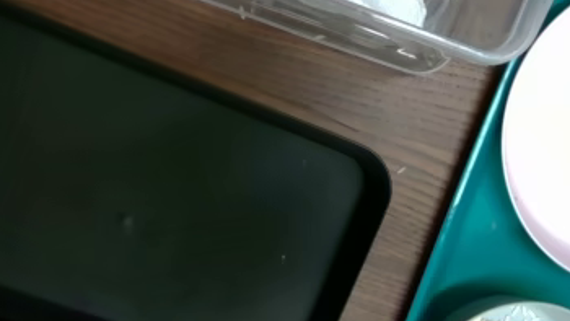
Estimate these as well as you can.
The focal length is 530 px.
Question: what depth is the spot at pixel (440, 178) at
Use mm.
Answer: around 318 millimeters

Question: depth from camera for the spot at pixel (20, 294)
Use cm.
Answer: around 33.0 centimeters

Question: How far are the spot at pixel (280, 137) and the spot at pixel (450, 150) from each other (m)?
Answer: around 0.103 meters

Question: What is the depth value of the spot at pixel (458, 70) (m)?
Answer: around 0.311 meters

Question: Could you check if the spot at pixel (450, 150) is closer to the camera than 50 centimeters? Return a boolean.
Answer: true

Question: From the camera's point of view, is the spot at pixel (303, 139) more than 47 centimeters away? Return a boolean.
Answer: false

